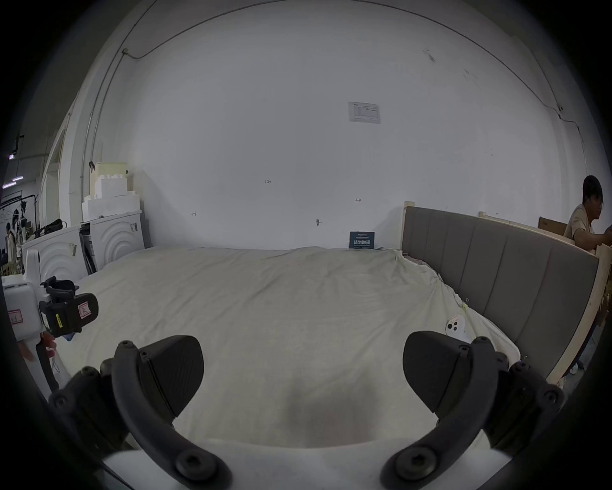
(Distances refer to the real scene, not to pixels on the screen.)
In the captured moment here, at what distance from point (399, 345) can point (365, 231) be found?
93.0 centimetres

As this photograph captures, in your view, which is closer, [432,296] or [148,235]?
[432,296]

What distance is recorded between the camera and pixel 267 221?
4.057 ft

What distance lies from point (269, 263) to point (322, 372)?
26.53 inches

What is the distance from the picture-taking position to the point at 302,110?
1021mm

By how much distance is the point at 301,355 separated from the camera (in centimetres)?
36.8

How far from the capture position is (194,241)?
1.318m

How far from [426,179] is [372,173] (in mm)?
435

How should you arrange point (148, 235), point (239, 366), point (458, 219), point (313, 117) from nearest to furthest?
point (239, 366) → point (458, 219) → point (313, 117) → point (148, 235)

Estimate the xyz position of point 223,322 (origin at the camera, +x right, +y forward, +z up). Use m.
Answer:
(-0.238, 0.461, -0.223)

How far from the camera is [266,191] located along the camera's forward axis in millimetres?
1186

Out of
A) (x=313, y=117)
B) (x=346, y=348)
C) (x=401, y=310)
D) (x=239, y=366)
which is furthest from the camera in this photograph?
(x=313, y=117)

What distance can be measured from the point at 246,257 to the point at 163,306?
59.1cm

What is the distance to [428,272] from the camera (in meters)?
0.657

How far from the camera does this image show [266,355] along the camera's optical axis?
0.363 m

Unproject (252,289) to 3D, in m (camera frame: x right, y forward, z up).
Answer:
(-0.200, 0.648, -0.166)

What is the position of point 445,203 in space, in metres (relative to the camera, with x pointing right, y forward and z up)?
(1.063, 1.097, 0.319)

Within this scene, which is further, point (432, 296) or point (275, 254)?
point (275, 254)

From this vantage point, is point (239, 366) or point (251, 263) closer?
point (239, 366)

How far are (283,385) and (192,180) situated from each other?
1.473m

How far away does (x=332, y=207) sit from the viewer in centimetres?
118.5

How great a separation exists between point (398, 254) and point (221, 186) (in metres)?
1.257

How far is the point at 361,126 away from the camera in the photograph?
1.026 metres
